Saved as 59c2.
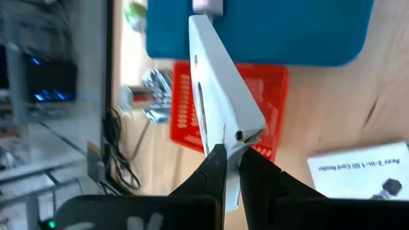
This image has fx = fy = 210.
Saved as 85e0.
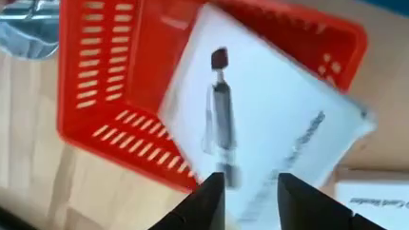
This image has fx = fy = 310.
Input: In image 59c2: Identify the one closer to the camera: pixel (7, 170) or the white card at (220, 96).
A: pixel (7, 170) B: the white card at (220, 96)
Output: B
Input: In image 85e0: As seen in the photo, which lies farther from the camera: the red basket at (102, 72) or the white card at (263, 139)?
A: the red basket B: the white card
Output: A
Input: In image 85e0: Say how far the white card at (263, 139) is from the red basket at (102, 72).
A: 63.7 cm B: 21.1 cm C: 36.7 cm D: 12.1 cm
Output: D
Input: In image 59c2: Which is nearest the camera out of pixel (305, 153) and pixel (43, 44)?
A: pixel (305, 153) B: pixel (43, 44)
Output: A
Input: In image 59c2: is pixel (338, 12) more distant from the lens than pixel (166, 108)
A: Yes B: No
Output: B
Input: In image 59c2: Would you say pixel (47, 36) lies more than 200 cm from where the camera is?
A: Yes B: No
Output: A
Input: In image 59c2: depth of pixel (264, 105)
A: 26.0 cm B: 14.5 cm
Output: A
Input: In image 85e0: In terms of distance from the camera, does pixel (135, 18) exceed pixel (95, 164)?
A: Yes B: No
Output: B
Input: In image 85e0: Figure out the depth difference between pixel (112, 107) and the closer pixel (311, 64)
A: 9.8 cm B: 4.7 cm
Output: B
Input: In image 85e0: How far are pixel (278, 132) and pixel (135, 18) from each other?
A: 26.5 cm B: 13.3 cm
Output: B
